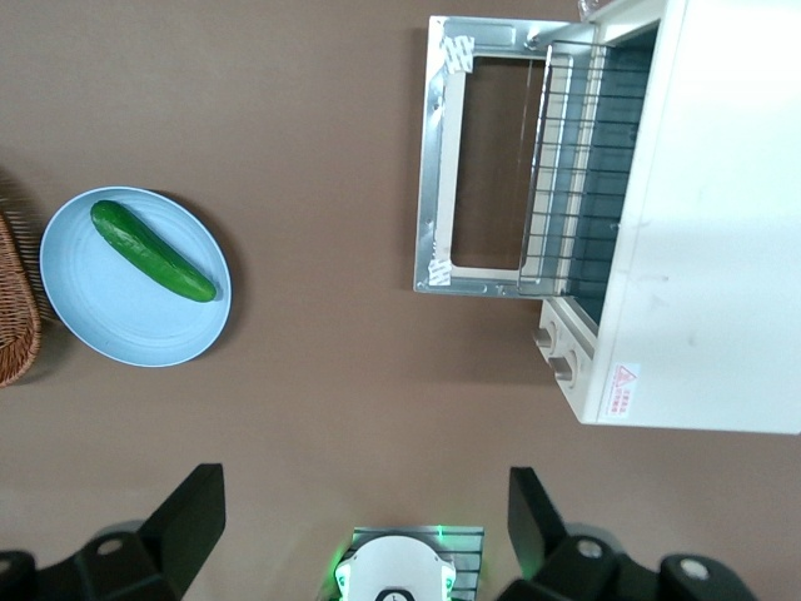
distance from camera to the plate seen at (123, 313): 61 cm
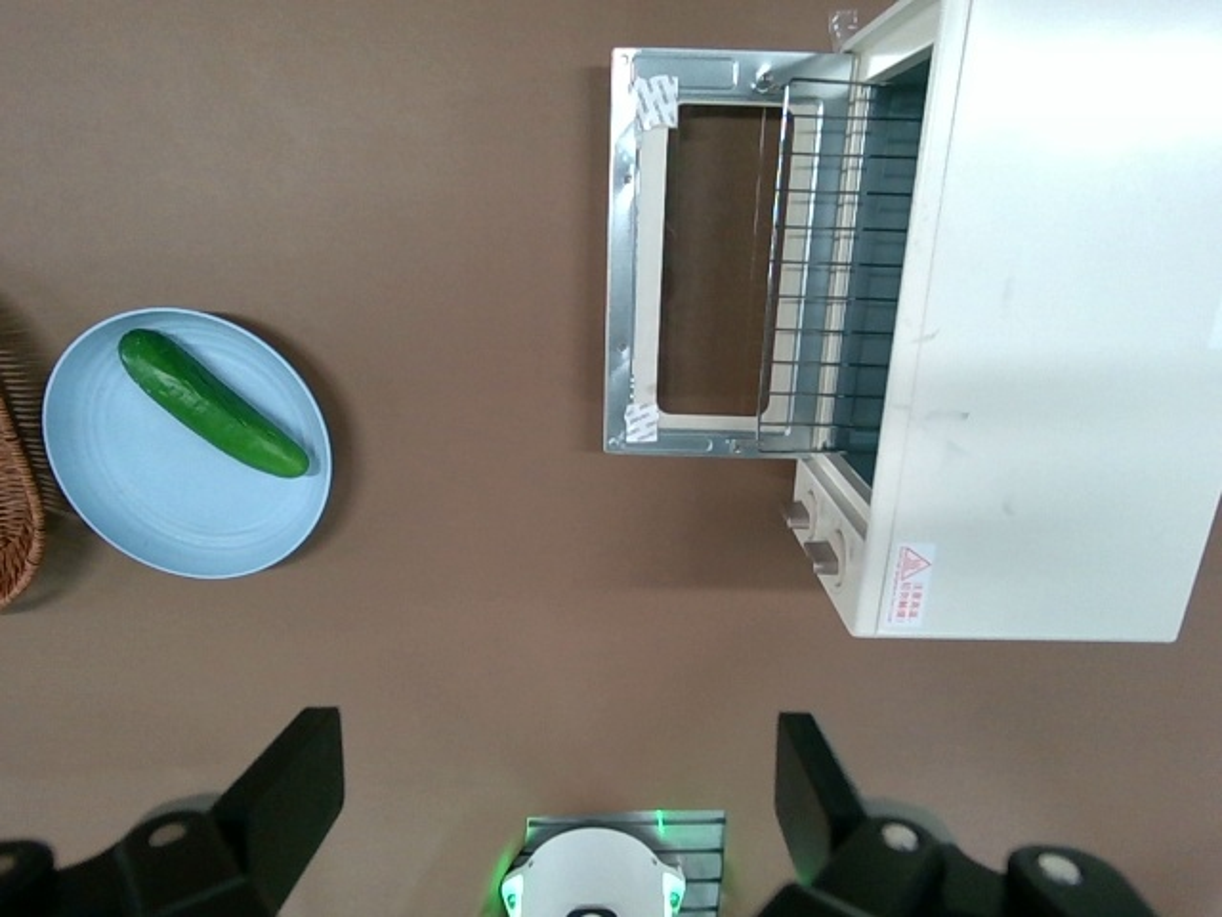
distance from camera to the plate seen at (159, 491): 61 cm
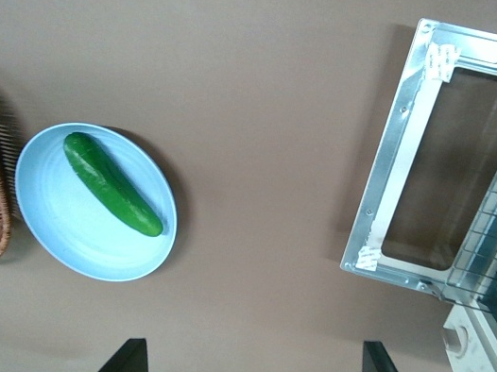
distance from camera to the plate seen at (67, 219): 52 cm
